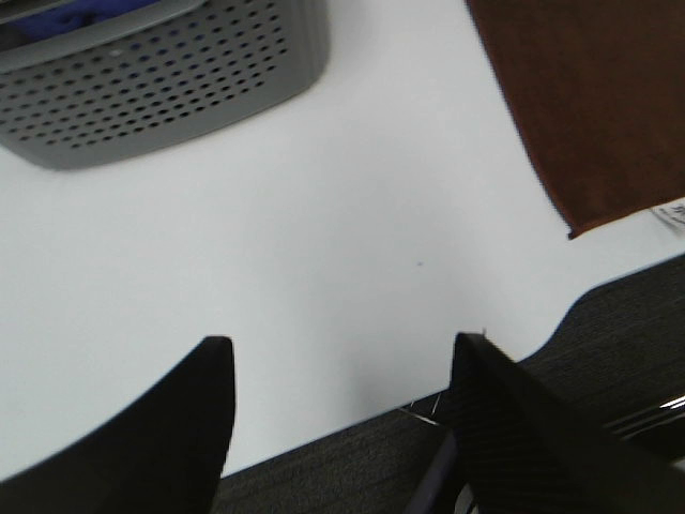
<question>How far from the camera would you say point x=211, y=47 is?
A: 13.9 centimeters B: 29.3 centimeters</question>
<answer>B</answer>
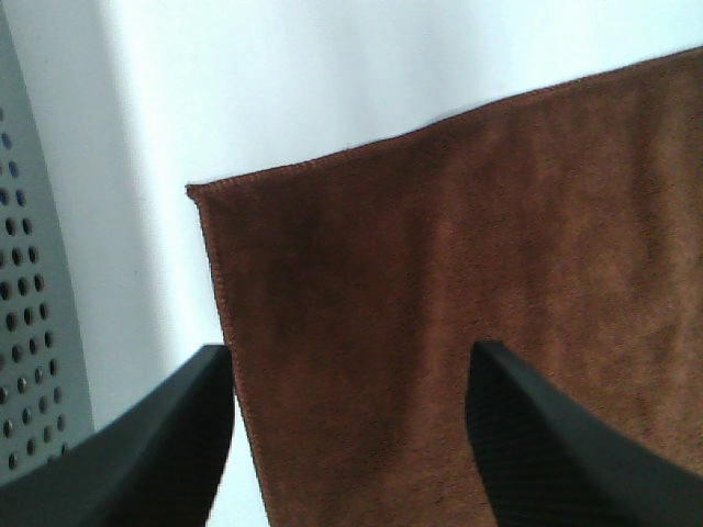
<question>How far from the camera would you say point x=338, y=282 is?
A: 23.7 centimeters B: 41.2 centimeters</question>
<answer>A</answer>
